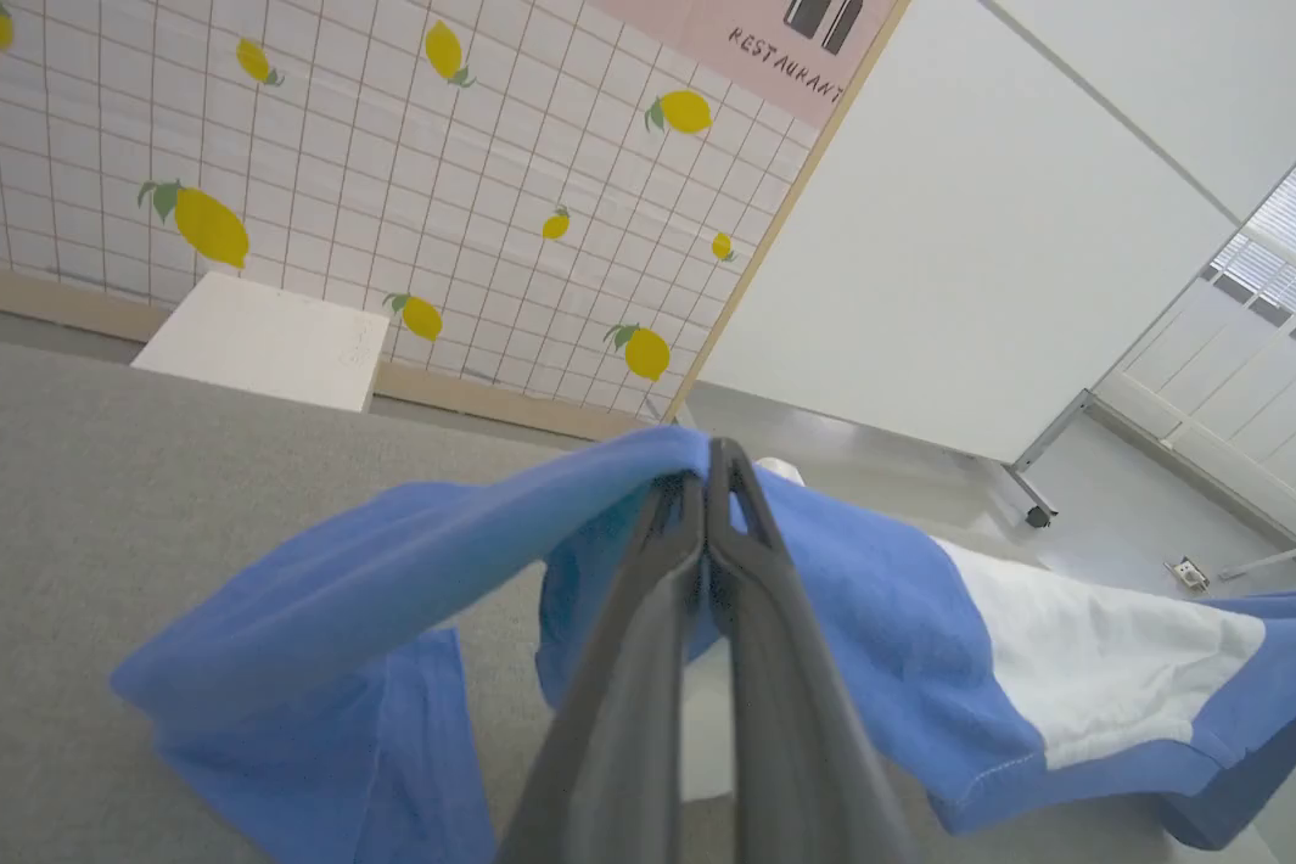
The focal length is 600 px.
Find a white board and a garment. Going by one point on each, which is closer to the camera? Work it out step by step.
White board: pixel (994, 239), depth ≈ 120.7 cm
Garment: pixel (1049, 689), depth ≈ 18.1 cm
Compare the depths: 18.1 < 120.7
Answer: garment
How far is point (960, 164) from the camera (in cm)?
108.4
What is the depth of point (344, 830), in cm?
21.2
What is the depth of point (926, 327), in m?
1.317
